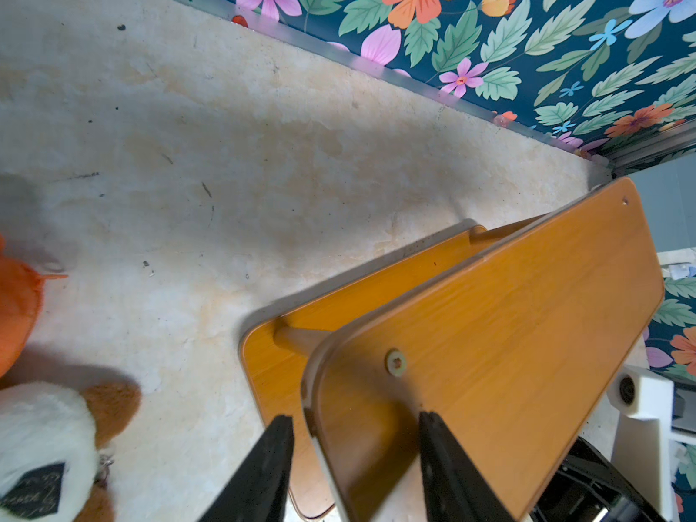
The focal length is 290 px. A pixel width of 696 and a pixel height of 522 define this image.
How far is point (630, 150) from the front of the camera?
0.57 meters

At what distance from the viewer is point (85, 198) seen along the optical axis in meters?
0.18

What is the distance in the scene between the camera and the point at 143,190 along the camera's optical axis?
0.20 metres

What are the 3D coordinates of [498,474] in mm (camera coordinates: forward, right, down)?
(108, 58, 76)

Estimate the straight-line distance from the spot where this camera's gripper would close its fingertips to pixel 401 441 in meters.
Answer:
0.01

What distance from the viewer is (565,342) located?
0.467ft

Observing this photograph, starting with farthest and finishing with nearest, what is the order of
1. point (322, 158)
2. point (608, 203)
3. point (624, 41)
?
1. point (624, 41)
2. point (322, 158)
3. point (608, 203)

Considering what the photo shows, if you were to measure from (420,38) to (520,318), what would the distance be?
0.31 m

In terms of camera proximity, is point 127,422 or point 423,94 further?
point 423,94

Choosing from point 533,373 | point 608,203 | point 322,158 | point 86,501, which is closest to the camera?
point 533,373

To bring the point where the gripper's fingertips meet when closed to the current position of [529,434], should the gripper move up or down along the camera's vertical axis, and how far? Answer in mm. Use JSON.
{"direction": "down", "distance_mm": 18}

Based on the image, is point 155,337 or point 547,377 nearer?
point 547,377

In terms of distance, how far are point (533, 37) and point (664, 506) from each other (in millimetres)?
413

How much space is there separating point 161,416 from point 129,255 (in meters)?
0.10

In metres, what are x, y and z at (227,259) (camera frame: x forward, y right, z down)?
(0.214, -0.086, -0.001)

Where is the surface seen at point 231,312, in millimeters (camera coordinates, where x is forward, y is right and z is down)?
(210, -82, 34)

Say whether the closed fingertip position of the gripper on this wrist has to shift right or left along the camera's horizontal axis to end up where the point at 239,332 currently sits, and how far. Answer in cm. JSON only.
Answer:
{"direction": "left", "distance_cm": 8.0}

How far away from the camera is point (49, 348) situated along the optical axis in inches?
6.50

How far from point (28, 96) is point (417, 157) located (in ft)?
0.99

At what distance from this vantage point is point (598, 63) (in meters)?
0.37

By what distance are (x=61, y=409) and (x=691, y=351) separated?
870mm

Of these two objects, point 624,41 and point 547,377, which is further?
point 624,41

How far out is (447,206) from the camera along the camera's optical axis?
0.33 m

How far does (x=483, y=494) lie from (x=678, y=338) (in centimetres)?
77.3

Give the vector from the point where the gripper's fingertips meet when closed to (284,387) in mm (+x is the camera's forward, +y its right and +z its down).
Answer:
(115, -49, 34)

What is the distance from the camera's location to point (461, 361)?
108mm

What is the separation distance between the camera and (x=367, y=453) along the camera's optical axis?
0.280 ft
